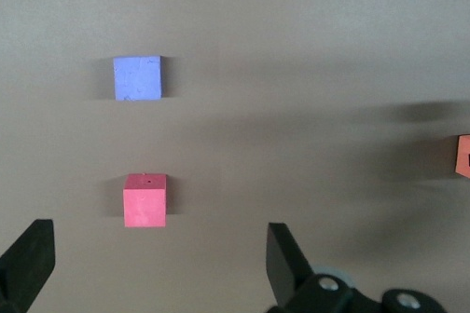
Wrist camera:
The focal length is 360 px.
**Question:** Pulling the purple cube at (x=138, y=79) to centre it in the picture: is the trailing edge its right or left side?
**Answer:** Left.

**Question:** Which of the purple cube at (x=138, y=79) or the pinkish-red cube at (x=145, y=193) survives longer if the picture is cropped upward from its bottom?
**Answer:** The purple cube.

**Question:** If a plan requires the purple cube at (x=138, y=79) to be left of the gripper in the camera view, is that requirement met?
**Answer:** Yes.

